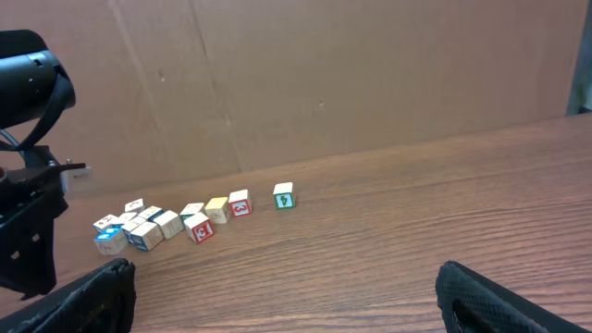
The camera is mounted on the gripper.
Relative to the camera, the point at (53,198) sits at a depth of 10 in.
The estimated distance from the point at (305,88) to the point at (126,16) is 14 in.
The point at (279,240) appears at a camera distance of 16 in.
